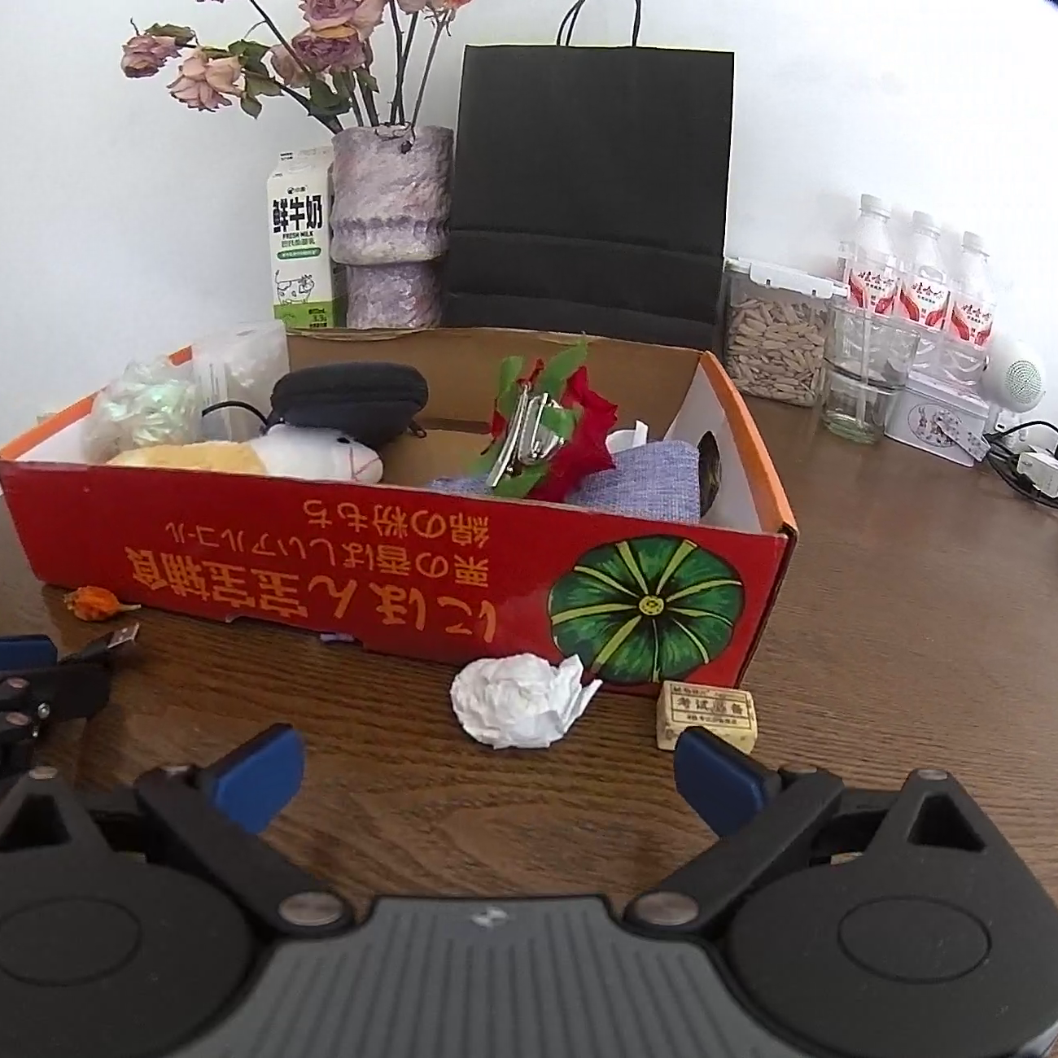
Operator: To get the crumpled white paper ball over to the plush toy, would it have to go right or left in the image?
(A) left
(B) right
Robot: (A) left
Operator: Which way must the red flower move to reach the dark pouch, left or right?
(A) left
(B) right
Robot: (A) left
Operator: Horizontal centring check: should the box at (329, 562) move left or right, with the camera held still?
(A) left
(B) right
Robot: (B) right
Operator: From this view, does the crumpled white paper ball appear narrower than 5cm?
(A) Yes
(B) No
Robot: (A) Yes
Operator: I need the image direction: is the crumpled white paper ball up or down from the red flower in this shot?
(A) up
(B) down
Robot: (B) down
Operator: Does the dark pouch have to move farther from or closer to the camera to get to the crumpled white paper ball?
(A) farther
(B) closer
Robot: (B) closer
